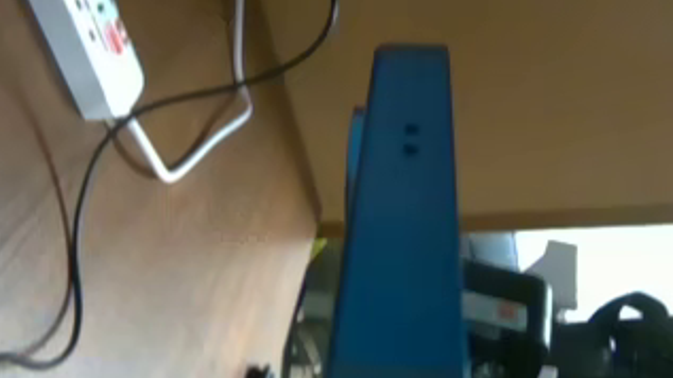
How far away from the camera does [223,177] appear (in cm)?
71.5

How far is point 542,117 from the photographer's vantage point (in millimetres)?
875

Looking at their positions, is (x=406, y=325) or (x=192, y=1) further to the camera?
(x=192, y=1)

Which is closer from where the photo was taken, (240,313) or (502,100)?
(240,313)

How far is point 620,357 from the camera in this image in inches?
11.01

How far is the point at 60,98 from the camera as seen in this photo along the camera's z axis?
18.87 inches

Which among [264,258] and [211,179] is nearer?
[211,179]

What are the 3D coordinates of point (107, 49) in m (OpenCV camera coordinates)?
(-0.156, -0.096, 0.490)

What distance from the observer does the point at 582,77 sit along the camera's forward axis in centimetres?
82.8

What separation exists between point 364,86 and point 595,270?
258.8 cm

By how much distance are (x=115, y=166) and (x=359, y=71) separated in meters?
0.429

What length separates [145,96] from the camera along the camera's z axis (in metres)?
0.583

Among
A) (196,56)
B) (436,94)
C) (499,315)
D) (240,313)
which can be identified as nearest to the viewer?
(436,94)

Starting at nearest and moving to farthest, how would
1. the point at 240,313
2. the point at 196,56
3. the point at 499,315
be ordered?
the point at 499,315 → the point at 196,56 → the point at 240,313

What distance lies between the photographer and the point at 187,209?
2.083ft

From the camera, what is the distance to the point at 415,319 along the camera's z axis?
86 millimetres

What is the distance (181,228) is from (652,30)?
572 mm

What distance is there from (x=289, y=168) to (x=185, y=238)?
11.98 inches

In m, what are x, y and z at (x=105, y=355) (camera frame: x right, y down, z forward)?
(-0.159, 0.115, 0.502)

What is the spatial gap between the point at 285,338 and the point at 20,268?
0.451 metres

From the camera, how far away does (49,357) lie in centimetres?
44.8

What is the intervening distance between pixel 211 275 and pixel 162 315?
0.095 m

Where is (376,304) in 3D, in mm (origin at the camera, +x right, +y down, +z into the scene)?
(5, 15, 89)
